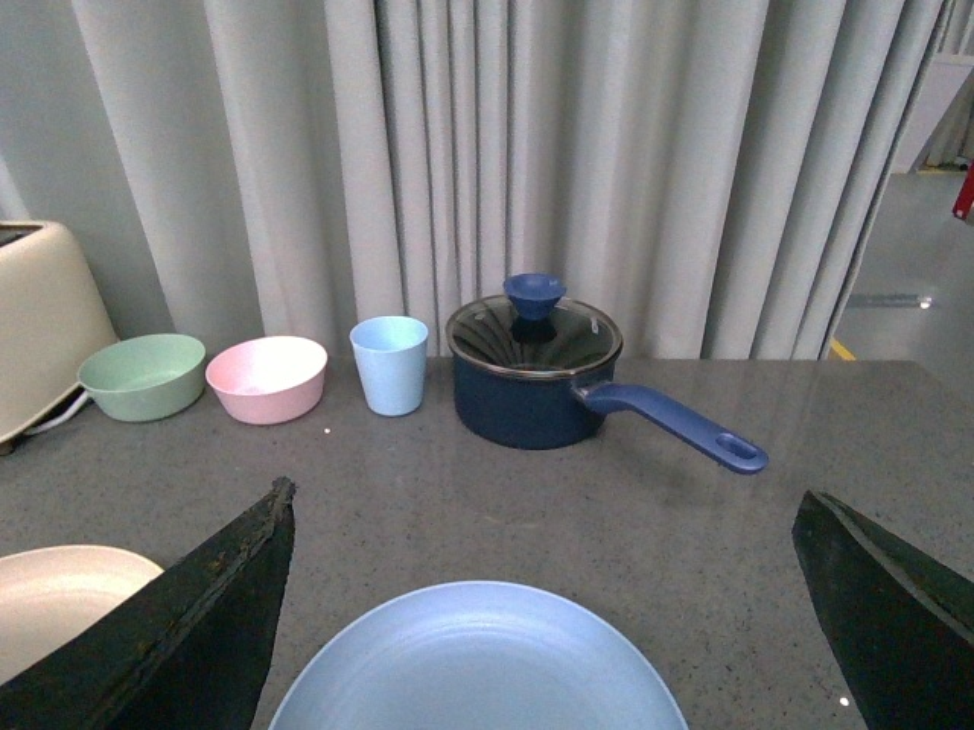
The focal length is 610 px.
Operator question: how far should I jog the arm left/right and up/down to center on the beige plate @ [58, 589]?
[1] right 12 inches, up 10 inches
[2] left 12 inches, down 10 inches
[3] right 12 inches, down 10 inches
[4] left 12 inches, up 10 inches
Answer: [2]
How far in front of the tool tip does the beige plate sit along the gripper's pointing direction, ignoring sideways offset?
[1] 5 inches
[2] 13 inches
[3] 8 inches
Answer: [3]
